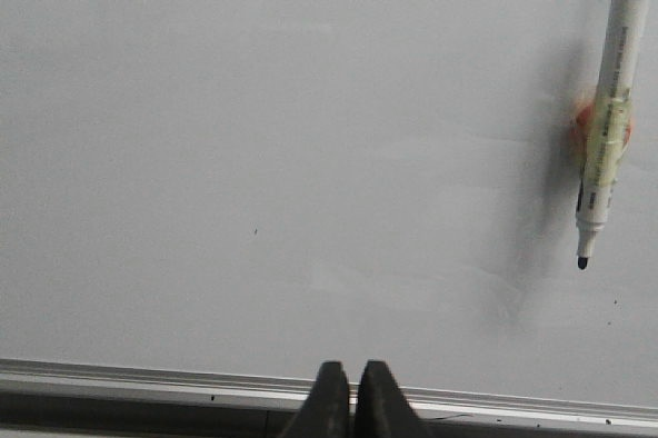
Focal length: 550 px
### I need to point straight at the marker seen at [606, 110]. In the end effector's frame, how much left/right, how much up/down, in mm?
right: 115 mm; up: 41 mm

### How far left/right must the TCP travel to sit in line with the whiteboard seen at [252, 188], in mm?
left: 48 mm

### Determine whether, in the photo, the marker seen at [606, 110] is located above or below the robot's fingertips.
above

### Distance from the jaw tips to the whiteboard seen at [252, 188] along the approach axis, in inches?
6.4 in

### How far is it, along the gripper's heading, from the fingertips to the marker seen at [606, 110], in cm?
15.6 cm

